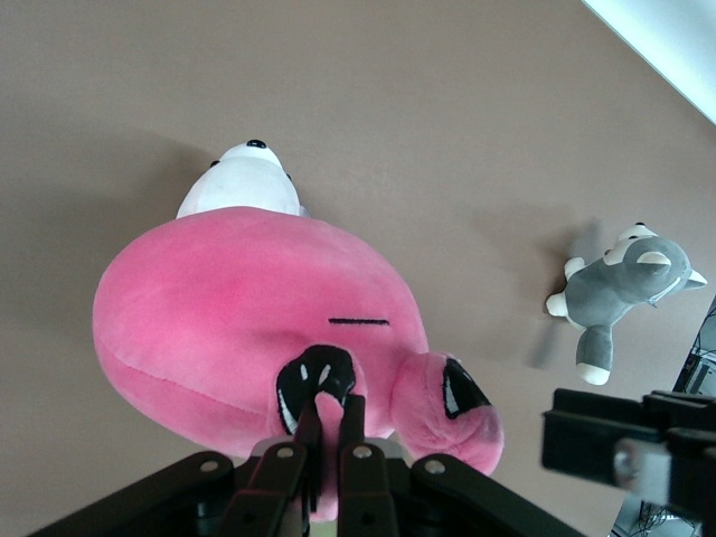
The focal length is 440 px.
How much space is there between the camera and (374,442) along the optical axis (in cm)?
13.0

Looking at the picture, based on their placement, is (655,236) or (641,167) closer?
(655,236)

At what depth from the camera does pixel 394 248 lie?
596mm

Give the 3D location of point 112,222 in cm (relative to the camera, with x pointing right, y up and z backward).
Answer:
(-25.6, 5.3, -44.2)

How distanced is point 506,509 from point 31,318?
0.494 m

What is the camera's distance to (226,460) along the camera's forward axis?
0.114 metres

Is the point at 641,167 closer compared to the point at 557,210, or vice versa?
the point at 557,210

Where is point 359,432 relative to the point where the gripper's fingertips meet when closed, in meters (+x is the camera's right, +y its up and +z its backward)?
(0.010, 0.013, 0.030)

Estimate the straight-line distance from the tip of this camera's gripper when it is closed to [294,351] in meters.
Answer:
0.039

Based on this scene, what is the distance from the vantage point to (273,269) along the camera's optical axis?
20.3 centimetres

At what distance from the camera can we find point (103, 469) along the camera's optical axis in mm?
493

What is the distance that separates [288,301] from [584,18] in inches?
27.88

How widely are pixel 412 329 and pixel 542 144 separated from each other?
0.578m

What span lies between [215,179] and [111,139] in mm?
162

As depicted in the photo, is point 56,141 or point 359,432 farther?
point 56,141

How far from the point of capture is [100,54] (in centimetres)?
40.6

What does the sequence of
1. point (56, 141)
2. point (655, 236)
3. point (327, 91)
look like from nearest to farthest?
point (56, 141), point (327, 91), point (655, 236)

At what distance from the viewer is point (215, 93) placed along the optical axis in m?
0.456

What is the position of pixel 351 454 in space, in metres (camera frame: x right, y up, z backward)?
(-0.003, -0.049, -0.117)

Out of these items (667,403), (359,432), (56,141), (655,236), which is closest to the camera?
(359,432)

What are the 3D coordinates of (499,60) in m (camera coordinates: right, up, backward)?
(0.192, 0.296, -0.600)

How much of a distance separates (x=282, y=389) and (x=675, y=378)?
3.855ft

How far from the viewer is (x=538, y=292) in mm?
741

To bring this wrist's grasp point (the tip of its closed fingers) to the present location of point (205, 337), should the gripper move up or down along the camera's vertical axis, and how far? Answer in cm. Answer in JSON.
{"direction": "up", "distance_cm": 3.5}

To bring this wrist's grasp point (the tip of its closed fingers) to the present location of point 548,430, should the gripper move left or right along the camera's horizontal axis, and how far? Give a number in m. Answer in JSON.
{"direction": "right", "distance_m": 0.101}

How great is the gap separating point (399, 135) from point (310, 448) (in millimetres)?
496

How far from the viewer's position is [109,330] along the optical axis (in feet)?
0.621
